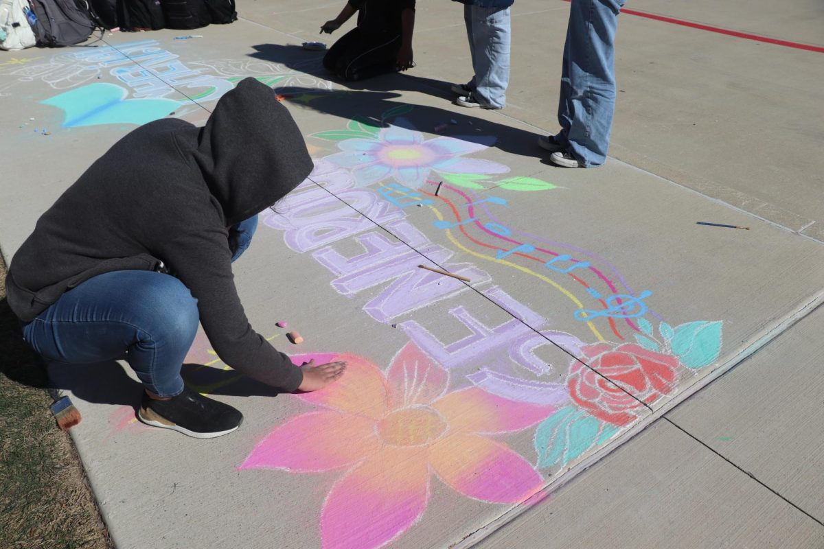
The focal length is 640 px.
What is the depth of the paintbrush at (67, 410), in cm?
216.0
